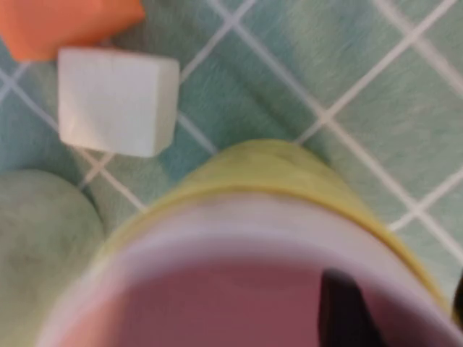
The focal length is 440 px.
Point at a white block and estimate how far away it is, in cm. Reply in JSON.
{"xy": [118, 97], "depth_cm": 15.2}
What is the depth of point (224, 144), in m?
0.197
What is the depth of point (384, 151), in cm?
18.8
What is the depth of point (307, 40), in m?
0.181
